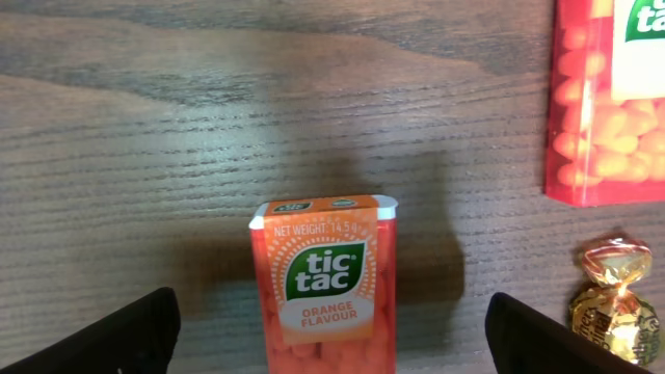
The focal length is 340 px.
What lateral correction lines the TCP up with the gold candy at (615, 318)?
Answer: From here, 8.9 cm right.
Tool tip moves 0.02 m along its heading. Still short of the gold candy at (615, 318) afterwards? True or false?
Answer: False
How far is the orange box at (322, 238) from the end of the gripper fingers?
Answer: Around 2.4 cm to the orange box at (322, 238).
